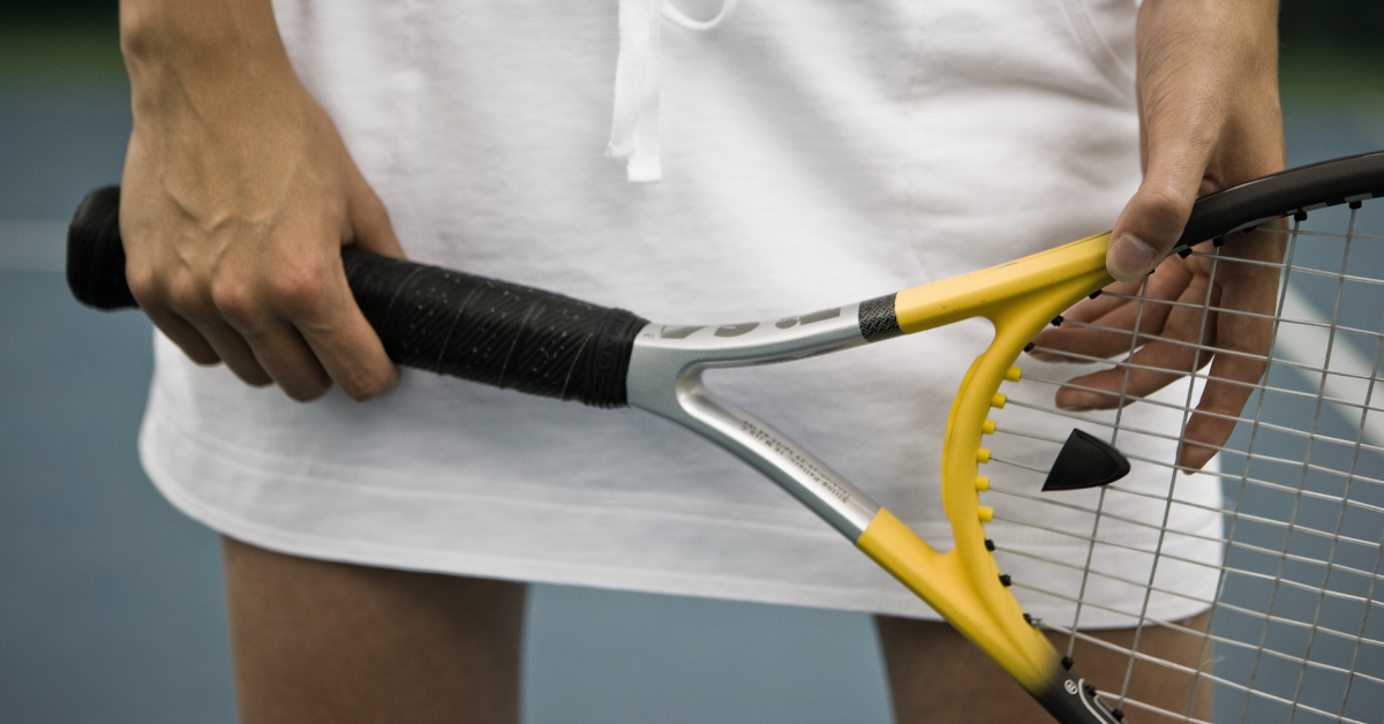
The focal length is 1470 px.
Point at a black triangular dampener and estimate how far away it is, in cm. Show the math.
Pixel: (1085, 464)
Opposite edges: (1047, 473), (1123, 457)
Span in pixels = √((1123 − 1047)² + (473 − 457)²) = 78 px
Actual span ≈ 2.5 cm
Depth = focal length × actual span ÷ span in pixels = 1470 × 2.5 ÷ 78 = 47.1 cm
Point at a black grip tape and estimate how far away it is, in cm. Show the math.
Pixel: (421, 315)
Opposite edges: (68, 240), (629, 360)
Span in pixels = √((629 − 68)² + (360 − 240)²) = 574 px
Actual span ≈ 20.3 cm
Depth = focal length × actual span ÷ span in pixels = 1470 × 20.3 ÷ 574 = 52.0 cm
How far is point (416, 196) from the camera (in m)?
0.536
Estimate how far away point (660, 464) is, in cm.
53.9
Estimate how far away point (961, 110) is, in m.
0.493
